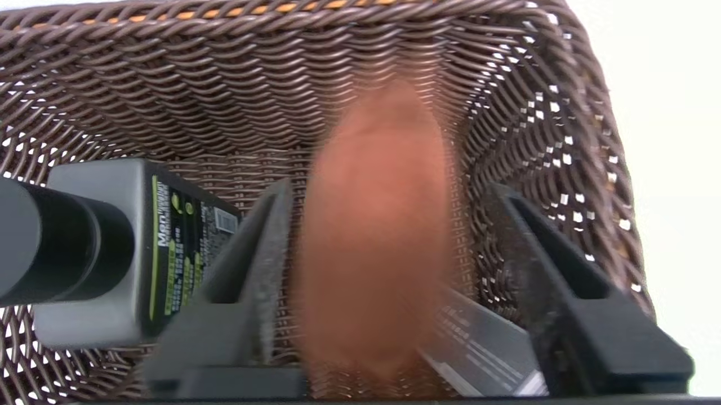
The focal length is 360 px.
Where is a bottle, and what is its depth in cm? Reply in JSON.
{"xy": [92, 253], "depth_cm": 10.4}
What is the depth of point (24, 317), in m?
0.188
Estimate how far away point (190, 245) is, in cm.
15.1
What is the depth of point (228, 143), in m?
0.234
